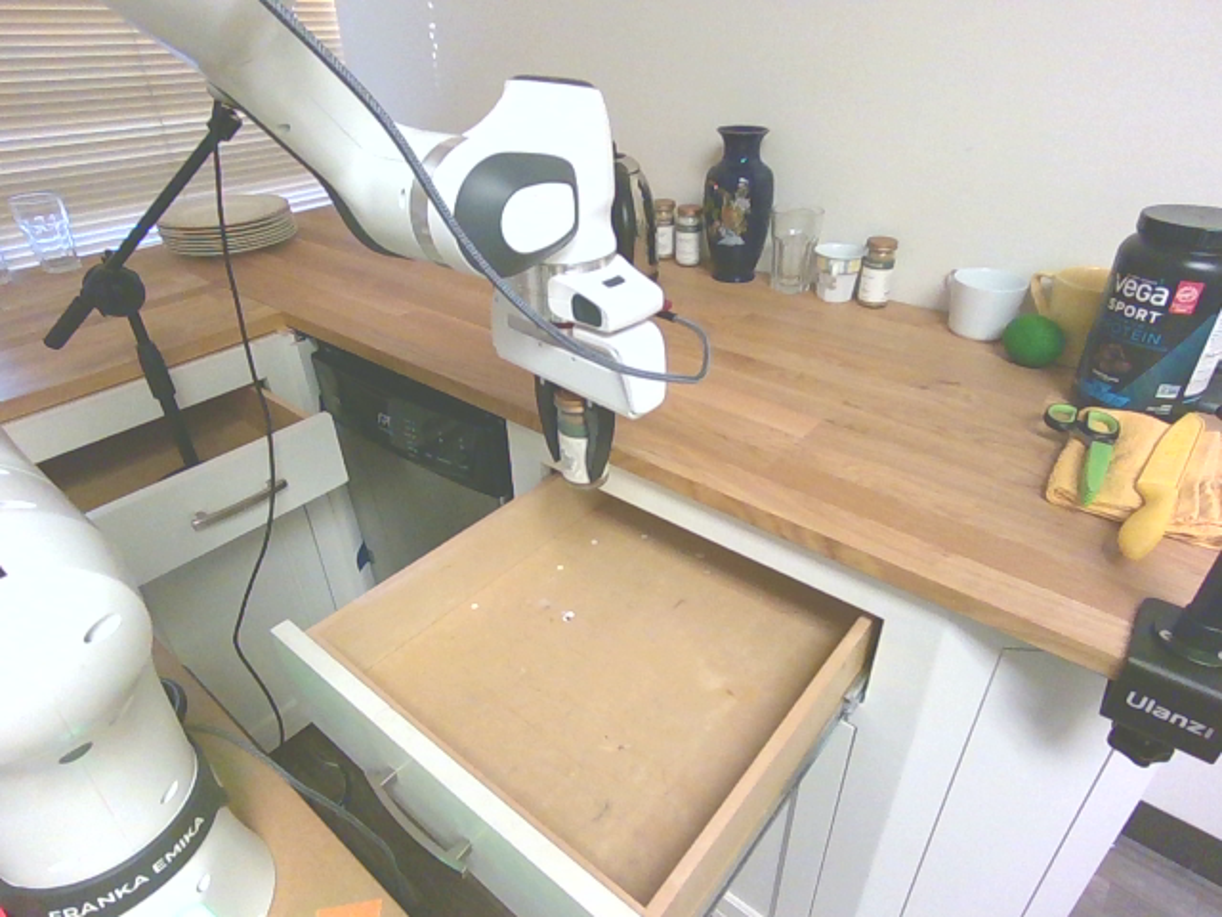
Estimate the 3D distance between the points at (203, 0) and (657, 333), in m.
0.370
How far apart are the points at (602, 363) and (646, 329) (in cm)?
5.0
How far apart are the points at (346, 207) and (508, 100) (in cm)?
14.7
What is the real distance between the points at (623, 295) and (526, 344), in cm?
14.0
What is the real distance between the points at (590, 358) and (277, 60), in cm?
30.5
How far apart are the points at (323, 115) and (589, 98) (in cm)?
18.6
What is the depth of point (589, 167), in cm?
56.0
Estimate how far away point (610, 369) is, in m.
0.626
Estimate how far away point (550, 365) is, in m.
0.683
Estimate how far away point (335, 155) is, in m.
0.524
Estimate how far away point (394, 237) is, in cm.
55.3
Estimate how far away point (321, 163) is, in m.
0.523
